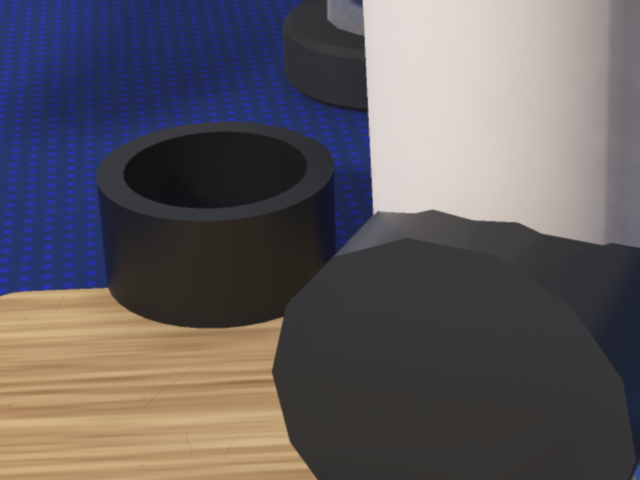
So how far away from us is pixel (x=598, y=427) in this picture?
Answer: 0.312 m.
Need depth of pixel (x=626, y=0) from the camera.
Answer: I'd say 0.304 m.
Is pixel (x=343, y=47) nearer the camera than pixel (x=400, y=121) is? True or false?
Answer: False
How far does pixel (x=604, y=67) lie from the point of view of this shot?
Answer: Close to 0.306 m.
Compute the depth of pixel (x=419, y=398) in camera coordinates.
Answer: Around 0.328 m.
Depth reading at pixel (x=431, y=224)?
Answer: Looks like 0.317 m.
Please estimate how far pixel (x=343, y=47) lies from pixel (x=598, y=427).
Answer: They're about 0.512 m apart.
